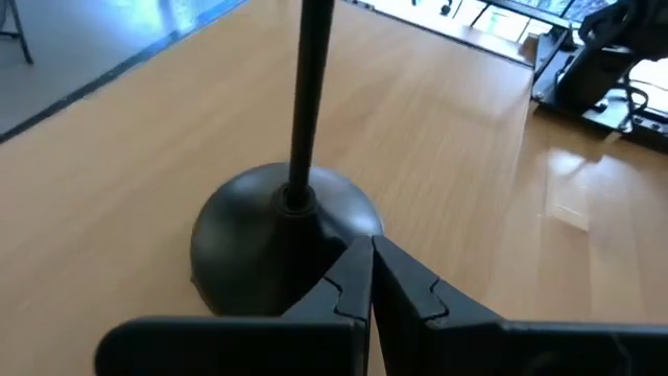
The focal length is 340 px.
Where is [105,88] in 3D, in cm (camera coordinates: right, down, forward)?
(-11.3, -5.0, 16.3)

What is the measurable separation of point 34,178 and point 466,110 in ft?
0.67

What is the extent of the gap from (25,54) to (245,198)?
7.189ft

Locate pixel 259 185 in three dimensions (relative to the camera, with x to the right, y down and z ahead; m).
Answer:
(-0.026, -0.002, 0.113)

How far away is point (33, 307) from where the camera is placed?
100 mm

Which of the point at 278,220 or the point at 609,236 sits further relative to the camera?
the point at 609,236

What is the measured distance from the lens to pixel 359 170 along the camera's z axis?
15.2cm

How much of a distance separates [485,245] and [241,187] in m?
0.10

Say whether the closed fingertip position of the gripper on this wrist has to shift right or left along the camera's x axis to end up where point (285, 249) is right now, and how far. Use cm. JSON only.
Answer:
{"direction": "left", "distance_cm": 2.6}

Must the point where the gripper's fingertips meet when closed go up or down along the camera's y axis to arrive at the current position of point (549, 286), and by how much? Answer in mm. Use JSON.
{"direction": "down", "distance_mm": 66}

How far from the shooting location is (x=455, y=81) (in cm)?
20.7

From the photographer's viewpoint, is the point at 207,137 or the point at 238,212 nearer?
the point at 238,212

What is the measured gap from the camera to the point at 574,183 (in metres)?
0.39

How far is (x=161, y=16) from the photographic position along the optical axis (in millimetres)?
2021

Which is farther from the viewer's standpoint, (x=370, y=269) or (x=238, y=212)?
(x=238, y=212)

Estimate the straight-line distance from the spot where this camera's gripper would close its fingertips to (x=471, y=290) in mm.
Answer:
45

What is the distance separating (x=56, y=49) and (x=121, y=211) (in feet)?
7.17

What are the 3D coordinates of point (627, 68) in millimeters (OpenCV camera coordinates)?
(351, -148, 403)

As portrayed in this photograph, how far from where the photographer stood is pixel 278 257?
0.337 ft

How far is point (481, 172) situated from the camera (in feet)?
0.53

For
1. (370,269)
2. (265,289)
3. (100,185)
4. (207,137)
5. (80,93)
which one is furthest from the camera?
(80,93)

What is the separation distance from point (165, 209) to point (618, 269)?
39.2 cm

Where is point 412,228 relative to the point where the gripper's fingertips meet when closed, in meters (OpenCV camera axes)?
(0.020, -0.004, 0.027)

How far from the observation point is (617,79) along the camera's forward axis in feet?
1.36

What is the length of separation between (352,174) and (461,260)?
2.25 inches

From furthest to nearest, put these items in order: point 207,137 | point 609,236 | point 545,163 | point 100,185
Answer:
point 545,163
point 609,236
point 207,137
point 100,185

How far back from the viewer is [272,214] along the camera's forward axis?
0.342 feet
